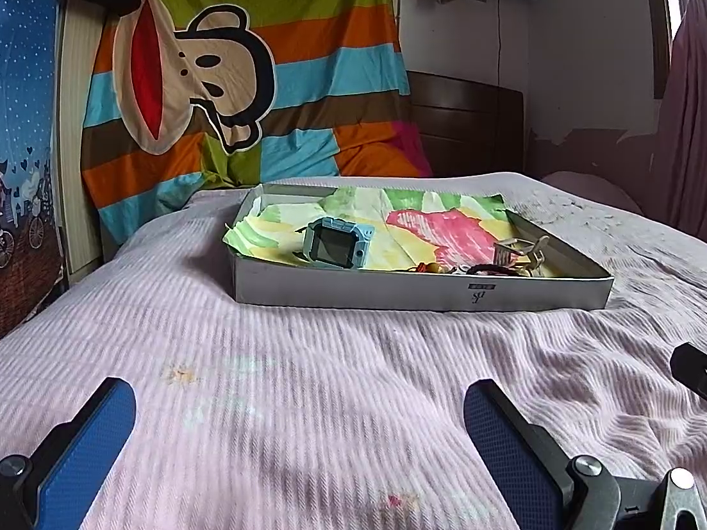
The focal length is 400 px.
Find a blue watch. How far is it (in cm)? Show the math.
Position in the image: (336, 244)
Edges: (304, 237), (367, 250)
Size in pixels = √((367 − 304)² + (250 − 237)²) = 64 px
Actual size ≈ 5.4 cm
Distance from the camera = focal length × actual size ÷ size in pixels = 400 × 5.4 ÷ 64 = 33.8 cm
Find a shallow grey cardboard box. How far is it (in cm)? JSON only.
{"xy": [258, 282], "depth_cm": 27.0}
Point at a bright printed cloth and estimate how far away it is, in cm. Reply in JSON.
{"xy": [254, 65], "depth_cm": 145.5}
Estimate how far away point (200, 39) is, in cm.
137.3
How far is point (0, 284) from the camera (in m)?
0.765
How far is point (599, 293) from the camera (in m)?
0.285
